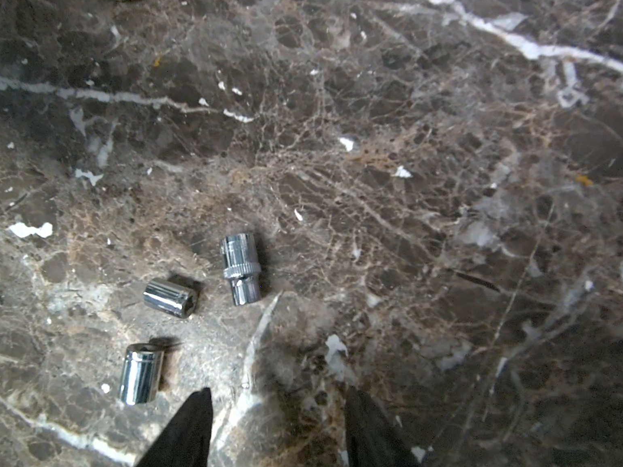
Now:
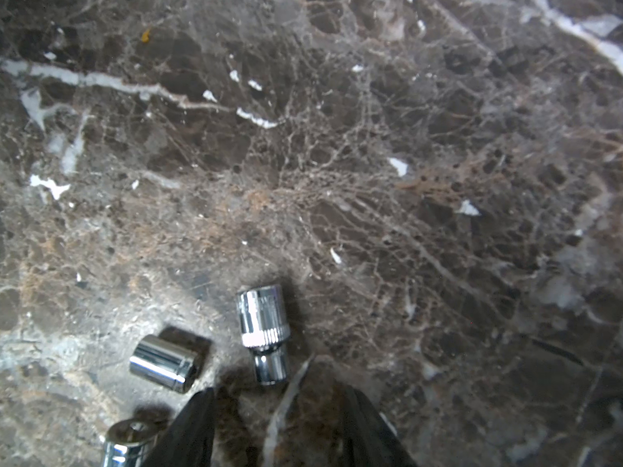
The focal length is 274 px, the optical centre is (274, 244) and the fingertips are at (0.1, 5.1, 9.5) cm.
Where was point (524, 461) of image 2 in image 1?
[452, 370]
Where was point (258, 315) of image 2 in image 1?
[235, 253]
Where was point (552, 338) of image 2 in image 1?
[473, 271]
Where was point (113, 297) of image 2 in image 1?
[133, 254]
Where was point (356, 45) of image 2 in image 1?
[313, 55]
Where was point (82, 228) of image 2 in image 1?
[111, 205]
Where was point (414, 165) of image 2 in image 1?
[358, 142]
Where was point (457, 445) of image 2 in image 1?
[396, 358]
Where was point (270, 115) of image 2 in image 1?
[248, 113]
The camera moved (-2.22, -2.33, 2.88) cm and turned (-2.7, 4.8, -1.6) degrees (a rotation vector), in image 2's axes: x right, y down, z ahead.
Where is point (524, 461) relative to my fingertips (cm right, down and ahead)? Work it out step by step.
Same point in image 1: (452, 370)
Lens distortion: small
Without the rotation = (452, 370) rotated by (2.7, -4.8, 1.6) degrees = (415, 353)
Disparity in x = 415 − 524 = -109 px
Pixels from centre = 415 − 274 = 141 px
Depth = (focal length × move right − pixels from centre × move ahead) / disparity = (274 × (-2.22) − 141 × 2.88) / (-109) = (-608.28 − 406.08) / (-109) = -1014.36 / (-109) = 9.3 cm
Right of the camera ≈ 8.5 cm
Down from the camera ≈ 6.9 cm
From the fingertips = (right, down, depth) − fingertips = (8.5, 6.9, 9.3) − (0.1, 5.1, 9.5) = (8.4, 1.8, -0.2) cm
Is that point where the fingertips would close? no
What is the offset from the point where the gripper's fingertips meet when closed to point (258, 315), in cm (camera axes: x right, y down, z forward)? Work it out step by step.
Same point in image 1: (235, 253)
Lens distortion: small
Without the rotation = (235, 253) rotated by (2.7, -4.8, 1.6) degrees = (211, 239)
Disparity in y = 239 − 315 = -76 px
Pixels from centre = 239 − 244 = -5 px
Depth = (focal length × move down − pixels from centre × move ahead) / disparity = (274 × (-2.33) − (-5) × 2.88) / (-76) = (-638.42 − (-14.4)) / (-76) = -624.02 / (-76) = 8.2 cm
Right of the camera = (x − centre x) × depth / focal length = (258 − 274) × 8.2 / 274 = -0.5 cm
Down from the camera = (y − centre y) × depth / focal length = (315 − 244) × 8.2 / 274 = 2.1 cm
From the fingertips = (right, down, depth) − fingertips = (-0.5, 2.1, 8.2) − (0.1, 5.1, 9.5) = (-0.6, -3.0, -1.3) cm
Is that point where the fingertips would close? no
